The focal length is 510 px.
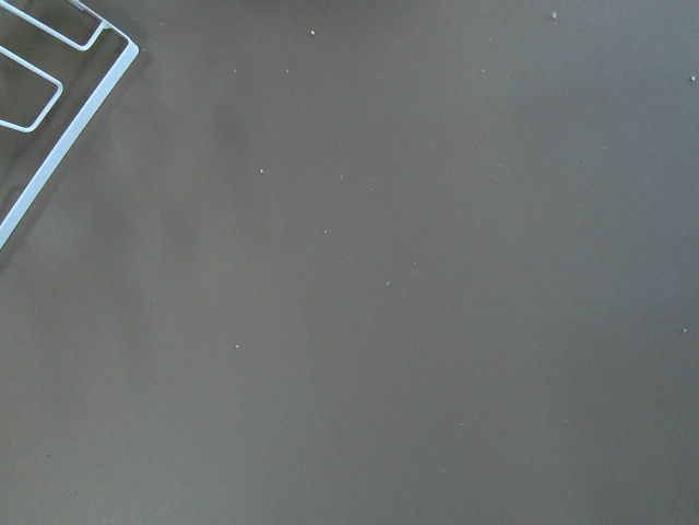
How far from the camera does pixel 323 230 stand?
378 mm

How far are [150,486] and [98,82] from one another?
0.303 metres

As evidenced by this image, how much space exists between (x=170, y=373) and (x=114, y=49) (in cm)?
24.5

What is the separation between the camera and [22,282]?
0.380 m

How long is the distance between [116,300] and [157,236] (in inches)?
2.23

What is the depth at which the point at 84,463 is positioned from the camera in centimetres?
37.9

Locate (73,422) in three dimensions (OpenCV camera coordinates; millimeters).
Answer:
(-207, 118, 379)

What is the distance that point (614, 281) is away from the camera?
37.6cm

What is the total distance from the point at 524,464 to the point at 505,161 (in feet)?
0.737

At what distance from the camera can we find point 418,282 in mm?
377

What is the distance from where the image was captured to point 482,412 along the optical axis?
0.376 meters

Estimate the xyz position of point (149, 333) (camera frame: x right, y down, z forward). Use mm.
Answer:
(-150, 50, 379)

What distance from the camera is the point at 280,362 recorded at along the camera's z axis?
0.378 meters

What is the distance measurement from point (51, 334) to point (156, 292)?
0.279 ft

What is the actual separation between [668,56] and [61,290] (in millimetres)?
486

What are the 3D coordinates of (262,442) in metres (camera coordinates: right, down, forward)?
(-0.065, 0.131, 0.378)

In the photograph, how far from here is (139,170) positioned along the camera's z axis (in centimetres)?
37.9

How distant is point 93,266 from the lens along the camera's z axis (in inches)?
14.94
